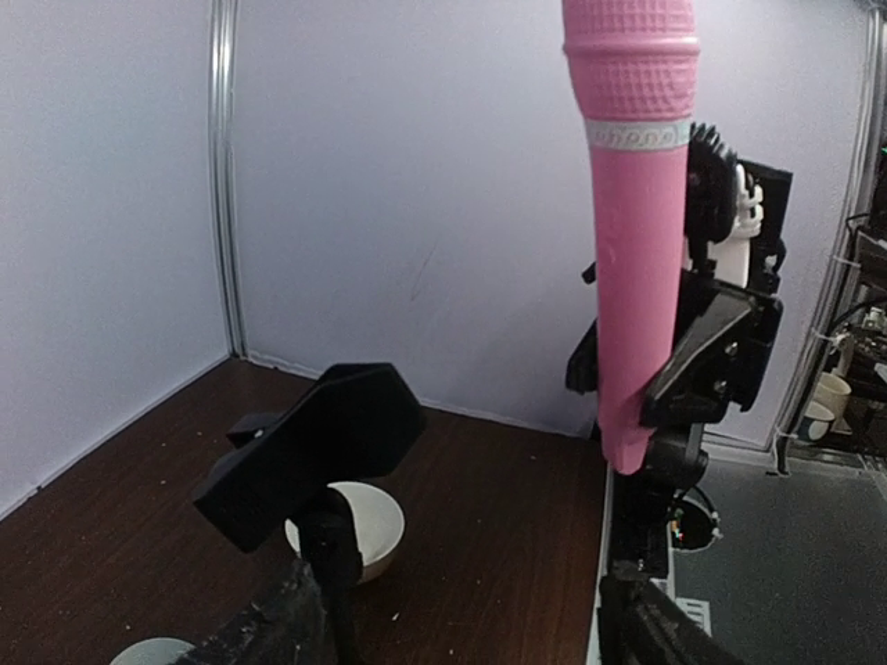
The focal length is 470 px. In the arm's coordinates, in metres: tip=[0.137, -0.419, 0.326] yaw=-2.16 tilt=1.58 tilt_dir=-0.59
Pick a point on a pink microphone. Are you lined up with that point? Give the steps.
Pink microphone: pixel (632, 49)
Where the gripper would land if it went straight down: below the picture
Gap right in the picture ≈ 0.043 m
Gap up in the picture ≈ 0.067 m
Picture right, in the arm's axes = (cos(yaw), sin(yaw)) = (cos(-2.16), sin(-2.16)) = (-0.556, -0.831)
Picture up, in the arm's axes = (-sin(yaw), cos(yaw)) = (0.831, -0.556)
Move = gap right × picture right + gap up × picture up = 0.043 × (-0.556, -0.831) + 0.067 × (0.831, -0.556) = (0.032, -0.073) m
Goal = tip + move = (0.137, -0.419) + (0.032, -0.073) = (0.169, -0.492) m
Length of the move = √(0.032² + (-0.073)²) = 0.080 m
Lined up (within 0.02 m)? 0.080 ≥ 0.02, so no
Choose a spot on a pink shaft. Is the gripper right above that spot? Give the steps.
Pink shaft: pixel (639, 186)
Where the gripper would land if it went straight down: below the picture
Gap right in the picture ≈ 0.053 m
Gap up in the picture ≈ 0.081 m
Picture right, in the arm's axes = (cos(yaw), sin(yaw)) = (cos(-2.16), sin(-2.16)) = (-0.556, -0.831)
Picture up, in the arm's axes = (-sin(yaw), cos(yaw)) = (0.831, -0.556)
Move = gap right × picture right + gap up × picture up = 0.053 × (-0.556, -0.831) + 0.081 × (0.831, -0.556) = (0.038, -0.089) m
Goal = tip + move = (0.137, -0.419) + (0.038, -0.089) = (0.175, -0.508) m
Length of the move = √(0.038² + (-0.089)²) = 0.097 m
Lined up (within 0.02 m)? 0.097 ≥ 0.02, so no
